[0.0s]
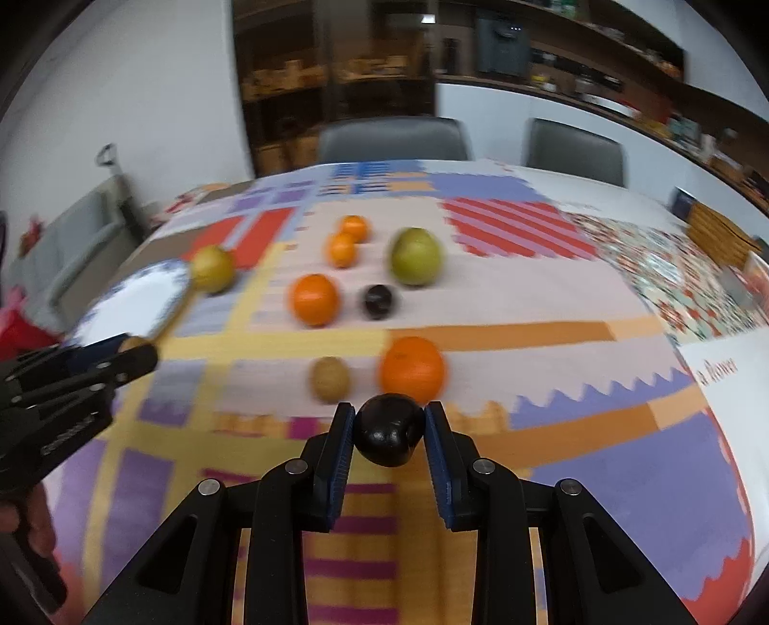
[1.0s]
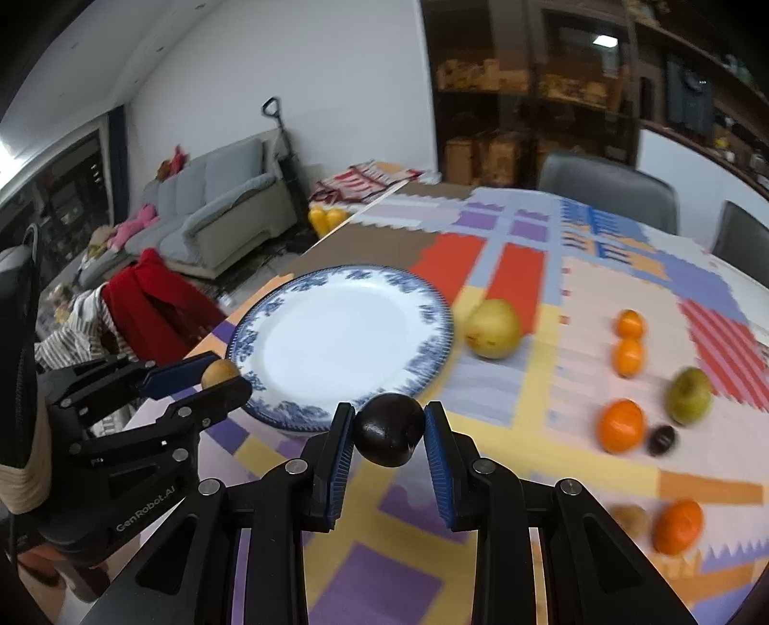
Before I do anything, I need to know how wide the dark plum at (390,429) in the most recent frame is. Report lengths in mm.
26 millimeters
